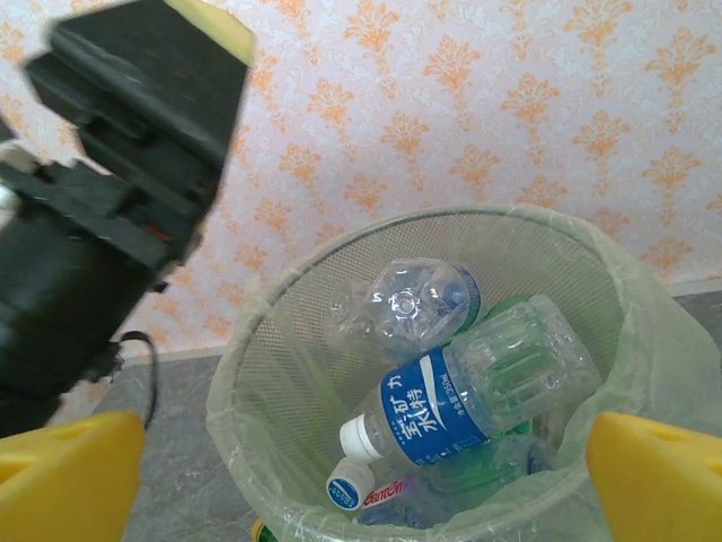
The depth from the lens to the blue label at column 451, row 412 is 25 centimetres.
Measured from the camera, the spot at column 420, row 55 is 47 centimetres away.
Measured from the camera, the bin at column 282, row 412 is 34 centimetres away.
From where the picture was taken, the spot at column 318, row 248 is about 38 centimetres away.
